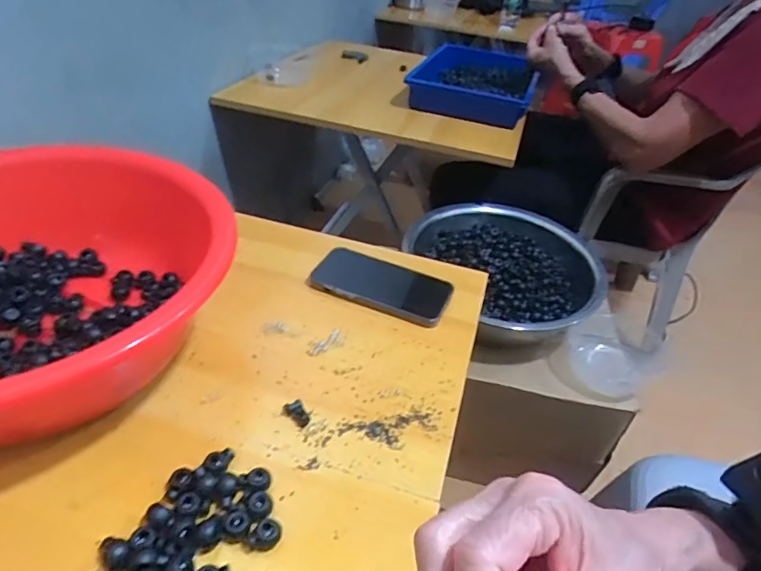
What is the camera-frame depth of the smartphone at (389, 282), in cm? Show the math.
Opposite edges: (317, 265), (445, 308)
Actual span across the line of sight ≈ 14.8 cm
Span in pixels = √((445 - 317)² + (308 - 265)²) = 135 px
Focal length ≈ 500 px
Distance = focal length · actual span / span in pixels = 500 · 14.8 / 135 = 54.8 cm
